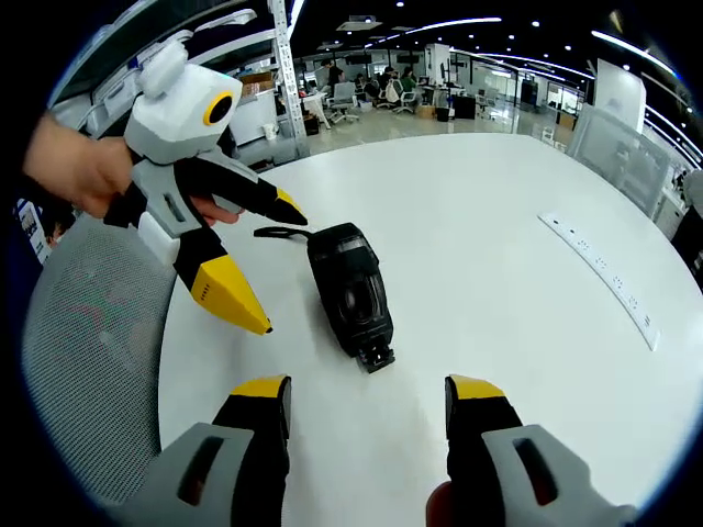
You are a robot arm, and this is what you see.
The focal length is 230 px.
The photo places the spot at (348, 114) at a depth of 399 centimetres.
The distance from the camera to the spot at (335, 387) is 17 centimetres.
Comparing the spot at (303, 245) and the spot at (271, 223), the smaller distance from the camera belongs to the spot at (303, 245).
